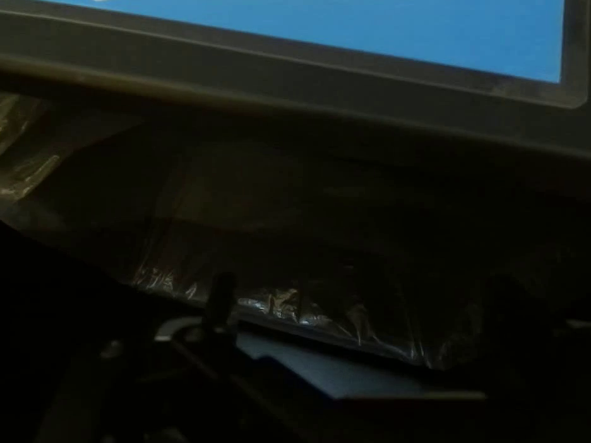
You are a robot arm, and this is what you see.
[INFO] pixel [436, 36] camera distance: 138 millimeters
[INFO] pixel [538, 158]–pixel [57, 63] distance: 143 millimeters
[INFO] closest to lens, pixel [89, 382] or pixel [5, 177]: pixel [89, 382]
[INFO] pixel [521, 117] z distance from camera: 127 millimeters
[INFO] pixel [521, 117] → pixel [5, 177] length: 323 millimeters
[INFO] sensor-to-pixel [57, 63] distance: 142 millimeters
